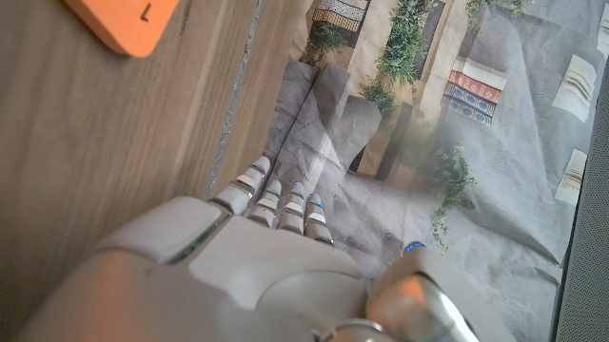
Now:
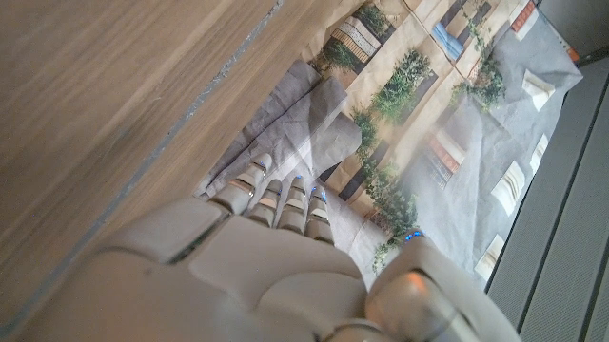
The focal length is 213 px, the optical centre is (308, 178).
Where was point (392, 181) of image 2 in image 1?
[428, 143]
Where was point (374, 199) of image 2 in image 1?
[414, 169]
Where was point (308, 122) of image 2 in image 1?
[320, 119]
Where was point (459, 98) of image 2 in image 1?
[478, 15]
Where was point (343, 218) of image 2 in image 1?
[388, 199]
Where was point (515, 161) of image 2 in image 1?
[575, 55]
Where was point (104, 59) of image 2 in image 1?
[127, 204]
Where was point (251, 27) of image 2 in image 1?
[235, 75]
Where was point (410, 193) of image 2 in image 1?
[452, 146]
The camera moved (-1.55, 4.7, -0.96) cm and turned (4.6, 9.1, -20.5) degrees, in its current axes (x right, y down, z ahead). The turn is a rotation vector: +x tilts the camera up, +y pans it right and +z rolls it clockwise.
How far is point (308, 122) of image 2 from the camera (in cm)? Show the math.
Match in image 1: (320, 119)
Lens distortion: small
With the camera's turn undone = (320, 119) rotated by (-4.6, -9.1, 20.5) degrees = (303, 139)
Parallax in y = 139 - 122 = 17 px
Pixels from centre = 139 - 178 = -39 px
Depth = (focal length × move down - pixels from centre × move ahead) / parallax = (213 × 4.7 - (-39) × (-0.96)) / 17 = (1001.1 - 37.44) / 17 = 963.66 / 17 = 56.7 cm
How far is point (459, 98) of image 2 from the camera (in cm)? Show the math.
Match in image 1: (478, 15)
Lens distortion: small, but non-square pixels can throw off triangulation
Estimated depth ≈ 64.9 cm
